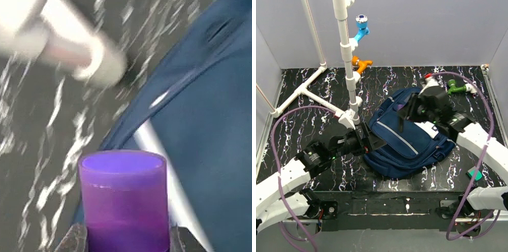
The white pipe at pixel column 14, row 5 appears at a camera distance of 0.303 meters.
The spot at column 39, row 189 has a depth from the camera of 0.480 meters.
Looking through the camera, the spot at column 32, row 234 is about 0.477 meters away.
A string stretched from the spot at column 170, row 115 to the spot at column 148, row 55 would measure 0.146 meters.
The spot at column 193, row 94 has a depth from the camera of 0.283 meters.
The depth of the spot at column 148, row 55 is 0.422 meters.
Along the camera's viewing axis, the spot at column 6, row 51 is 0.327 meters out.
The spot at column 16, row 4 has a depth from the camera of 0.304 meters.
